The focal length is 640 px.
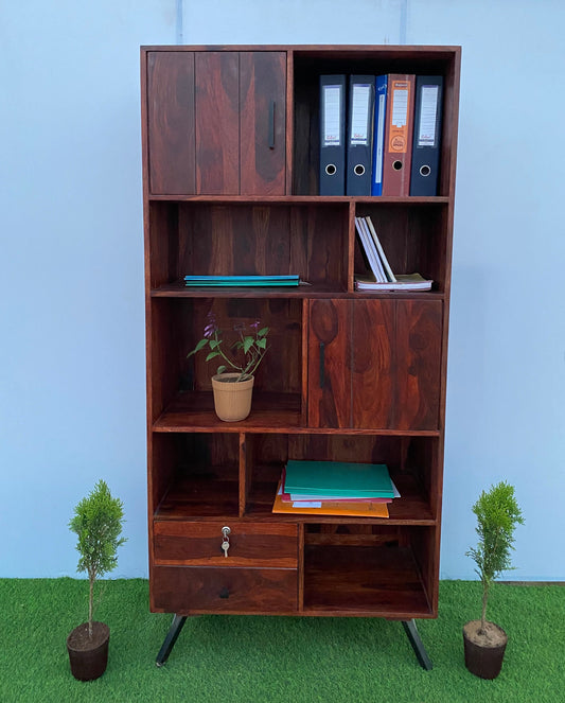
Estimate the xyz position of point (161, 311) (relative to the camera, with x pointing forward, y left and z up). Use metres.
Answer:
(2.19, 0.42, 0.14)

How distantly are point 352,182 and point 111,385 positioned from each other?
1.26m

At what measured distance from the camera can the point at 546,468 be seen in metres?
2.60

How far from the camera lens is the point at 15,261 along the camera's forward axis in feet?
8.26

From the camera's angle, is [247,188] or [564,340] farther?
[564,340]

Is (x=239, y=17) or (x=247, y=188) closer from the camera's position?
(x=247, y=188)

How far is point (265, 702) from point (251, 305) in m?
1.33

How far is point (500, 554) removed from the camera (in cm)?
209

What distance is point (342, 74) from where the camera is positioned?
2033mm

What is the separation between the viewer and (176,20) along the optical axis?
236 cm

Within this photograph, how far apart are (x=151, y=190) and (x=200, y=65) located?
1.33ft

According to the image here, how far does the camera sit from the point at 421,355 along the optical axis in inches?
80.0

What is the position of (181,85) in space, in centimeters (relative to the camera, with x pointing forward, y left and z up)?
(195, 31, 81)

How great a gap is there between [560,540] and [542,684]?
2.33ft

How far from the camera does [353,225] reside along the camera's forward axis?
77.6 inches

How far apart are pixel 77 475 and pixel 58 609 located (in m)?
0.52

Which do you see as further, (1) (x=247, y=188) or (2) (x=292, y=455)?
(2) (x=292, y=455)

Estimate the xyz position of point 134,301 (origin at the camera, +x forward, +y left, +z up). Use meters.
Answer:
(2.53, 0.59, 0.20)

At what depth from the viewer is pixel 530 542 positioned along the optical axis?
2656 millimetres

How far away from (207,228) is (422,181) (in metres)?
0.80

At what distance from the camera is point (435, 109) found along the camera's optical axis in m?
1.98
